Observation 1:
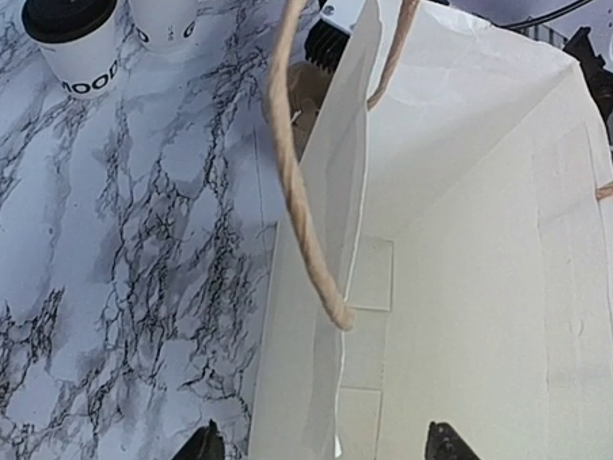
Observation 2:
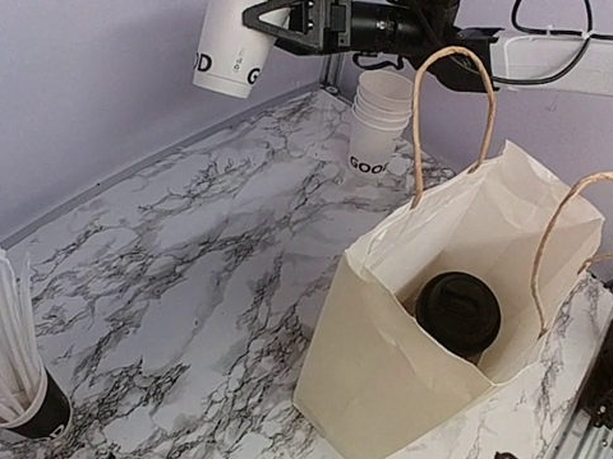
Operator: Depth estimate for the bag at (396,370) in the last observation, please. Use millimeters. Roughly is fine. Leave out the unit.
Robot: 251
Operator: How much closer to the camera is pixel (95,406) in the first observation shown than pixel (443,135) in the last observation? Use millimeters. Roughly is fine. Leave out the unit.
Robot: 467
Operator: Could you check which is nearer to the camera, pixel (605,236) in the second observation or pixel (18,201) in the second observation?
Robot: pixel (18,201) in the second observation
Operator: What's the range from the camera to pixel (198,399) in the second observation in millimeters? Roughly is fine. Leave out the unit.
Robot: 431
